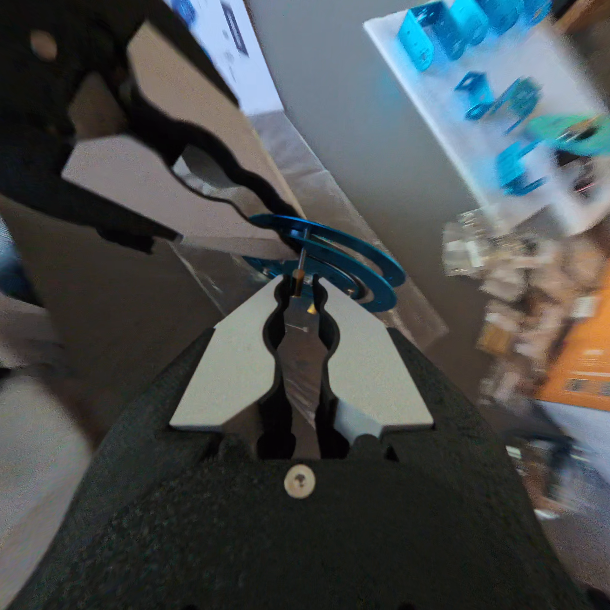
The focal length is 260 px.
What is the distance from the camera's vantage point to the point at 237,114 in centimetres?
11.3

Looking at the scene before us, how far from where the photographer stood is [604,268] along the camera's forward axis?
326 millimetres

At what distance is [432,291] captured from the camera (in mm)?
275

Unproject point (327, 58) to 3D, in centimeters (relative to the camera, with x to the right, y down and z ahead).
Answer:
(2.6, -28.8, 30.0)

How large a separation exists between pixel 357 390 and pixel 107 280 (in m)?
0.236

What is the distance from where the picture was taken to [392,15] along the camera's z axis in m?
0.325

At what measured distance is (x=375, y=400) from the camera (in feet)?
0.227

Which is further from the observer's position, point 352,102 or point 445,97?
point 445,97

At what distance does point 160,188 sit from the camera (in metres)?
0.101

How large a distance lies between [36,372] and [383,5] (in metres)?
0.551

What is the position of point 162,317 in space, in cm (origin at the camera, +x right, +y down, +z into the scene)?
(-12.2, 1.1, 22.0)

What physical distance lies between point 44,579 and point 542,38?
667 mm

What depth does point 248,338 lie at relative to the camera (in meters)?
0.091

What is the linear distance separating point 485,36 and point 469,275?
321 millimetres

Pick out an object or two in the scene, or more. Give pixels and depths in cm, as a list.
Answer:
- blue plates (362, 264): 13.9 cm
- small brass standoff (297, 279): 13.7 cm

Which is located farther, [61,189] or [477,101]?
[477,101]

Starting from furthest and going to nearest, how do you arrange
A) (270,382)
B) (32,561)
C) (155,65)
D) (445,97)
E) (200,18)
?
(445,97)
(200,18)
(32,561)
(155,65)
(270,382)

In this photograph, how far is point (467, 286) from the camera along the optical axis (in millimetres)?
284
